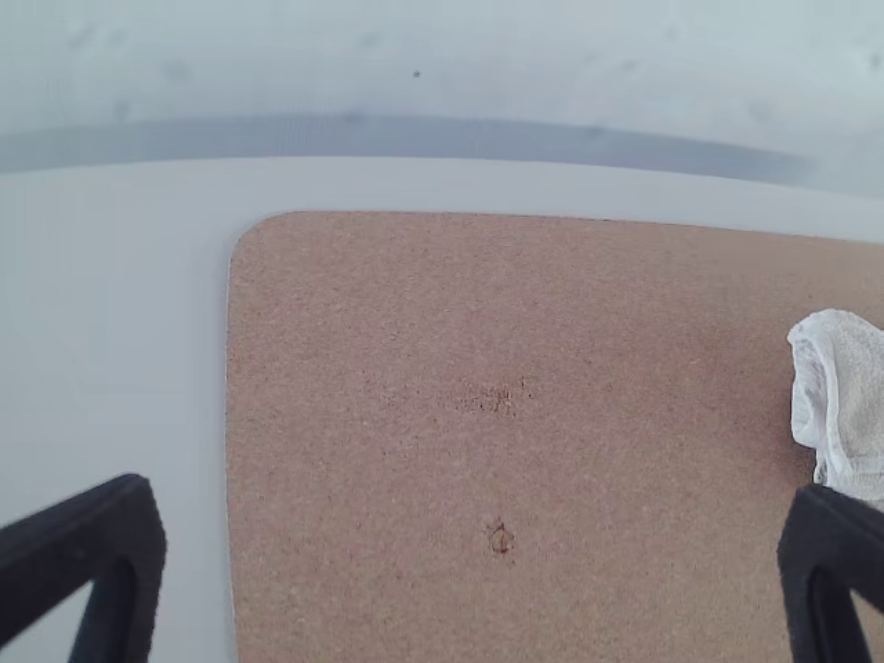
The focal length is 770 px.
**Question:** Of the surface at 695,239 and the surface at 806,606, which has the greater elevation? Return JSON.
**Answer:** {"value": "surface at 806,606"}

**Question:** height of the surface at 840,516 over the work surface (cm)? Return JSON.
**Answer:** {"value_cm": 25.5}

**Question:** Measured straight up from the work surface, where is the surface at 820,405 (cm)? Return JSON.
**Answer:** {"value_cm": 3.8}

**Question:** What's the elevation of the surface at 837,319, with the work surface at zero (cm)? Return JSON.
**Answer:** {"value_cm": 4.6}

